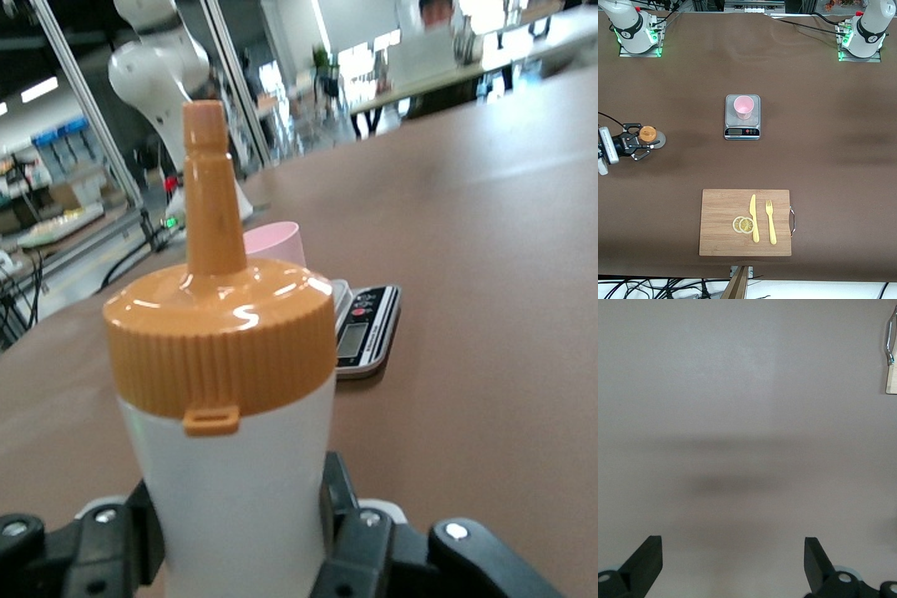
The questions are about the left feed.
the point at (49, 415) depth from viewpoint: 54.5 centimeters
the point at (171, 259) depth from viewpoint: 98.1 centimeters
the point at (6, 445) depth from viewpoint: 51.4 centimeters
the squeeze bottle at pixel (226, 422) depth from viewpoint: 8.3 centimeters
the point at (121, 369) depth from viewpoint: 8.9 centimeters
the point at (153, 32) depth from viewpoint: 93.5 centimeters
